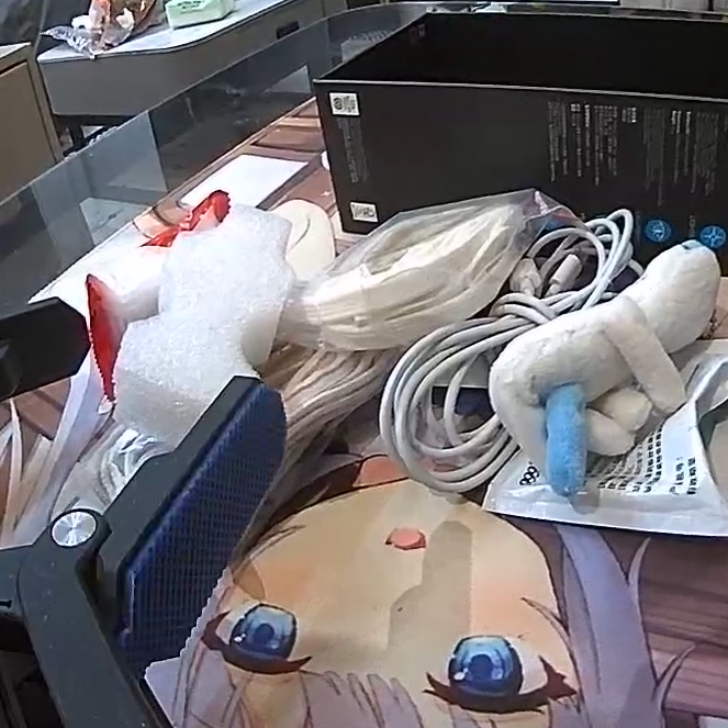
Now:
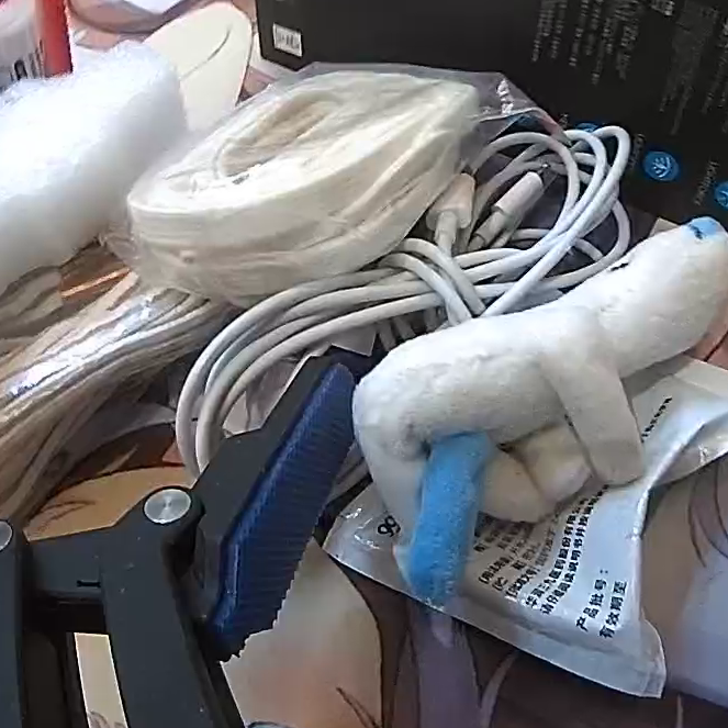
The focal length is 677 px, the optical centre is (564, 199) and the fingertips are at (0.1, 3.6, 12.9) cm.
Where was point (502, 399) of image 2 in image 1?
[586, 356]
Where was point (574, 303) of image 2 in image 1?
[618, 298]
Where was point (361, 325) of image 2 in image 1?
[489, 348]
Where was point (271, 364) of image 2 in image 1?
[432, 377]
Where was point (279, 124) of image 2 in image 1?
[394, 243]
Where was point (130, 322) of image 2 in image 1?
[319, 384]
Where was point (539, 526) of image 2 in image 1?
[630, 455]
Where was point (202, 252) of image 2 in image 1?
[371, 314]
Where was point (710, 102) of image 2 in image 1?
[678, 174]
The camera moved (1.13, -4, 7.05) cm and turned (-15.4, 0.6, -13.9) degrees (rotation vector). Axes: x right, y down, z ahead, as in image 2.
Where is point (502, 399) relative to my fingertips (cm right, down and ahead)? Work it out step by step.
In image 1: (586, 356)
Lens distortion: small
Corrected for the turn = (586, 356) rotated by (15.4, -0.6, 13.9) degrees = (563, 173)
Disparity in y = 173 - 399 = -226 px
Pixels from centre = 173 - 199 = -26 px
Depth = (focal length × move down - pixels from centre × move ahead) / disparity = (677 × (-4) - (-26) × 7.05) / (-226) = (-2708 - (-183.3)) / (-226) = -2524.7 / (-226) = 11.2 cm
Right of the camera = (x - centre x) × depth / focal length = (502 - 564) × 11.2 / 677 = -1.0 cm
Down from the camera = (y - centre y) × depth / focal length = (399 - 199) × 11.2 / 677 = 3.3 cm
From the fingertips = (right, down, depth) - fingertips = (-1.0, 3.3, 11.2) - (0.1, 3.6, 12.9) = (-1.1, -0.3, -1.7) cm
Between the fingers? yes
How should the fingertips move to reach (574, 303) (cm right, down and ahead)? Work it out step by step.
In image 1: (618, 298)
Lens distortion: small
Corrected for the turn = (618, 298) rotated by (15.4, -0.6, 13.9) degrees = (607, 126)
Disparity in y = 126 - 303 = -177 px
Pixels from centre = 126 - 199 = -73 px
Depth = (focal length × move down - pixels from centre × move ahead) / disparity = (677 × (-4) - (-73) × 7.05) / (-177) = (-2708 - (-514.65)) / (-177) = -2193.35 / (-177) = 12.4 cm
Right of the camera = (x - centre x) × depth / focal length = (574 - 564) × 12.4 / 677 = 0.2 cm
Down from the camera = (y - centre y) × depth / focal length = (303 - 199) × 12.4 / 677 = 1.9 cm
From the fingertips = (right, down, depth) - fingertips = (0.2, 1.9, 12.4) - (0.1, 3.6, 12.9) = (0.1, -1.7, -0.5) cm
Between the fingers? no
